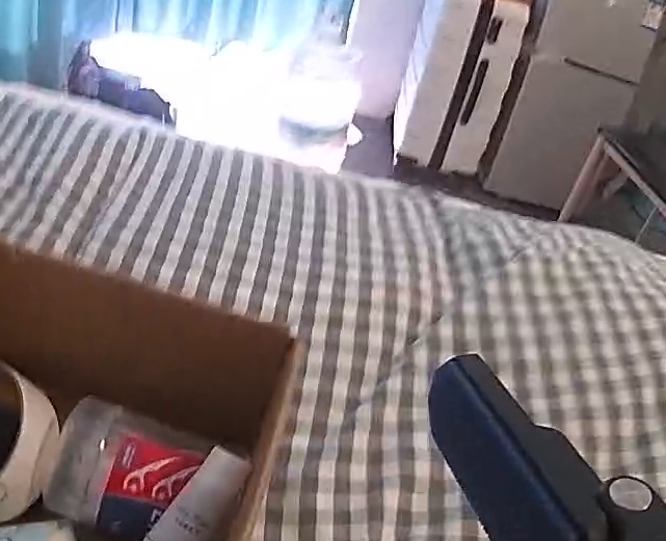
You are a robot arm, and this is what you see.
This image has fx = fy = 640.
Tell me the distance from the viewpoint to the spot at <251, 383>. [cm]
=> The distance from the camera to the spot at <251, 383> is 32.0 cm.
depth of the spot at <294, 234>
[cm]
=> The spot at <294, 234> sits 49.7 cm from the camera.
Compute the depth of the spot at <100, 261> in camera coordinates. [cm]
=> From the lens, the spot at <100, 261> is about 42.2 cm away.
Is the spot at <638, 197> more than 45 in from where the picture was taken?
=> Yes
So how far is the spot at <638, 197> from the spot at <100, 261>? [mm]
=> Straight-line distance, the spot at <638, 197> to the spot at <100, 261>: 2295 mm.
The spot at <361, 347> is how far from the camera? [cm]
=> The estimated depth of the spot at <361, 347> from the camera is 42.2 cm.
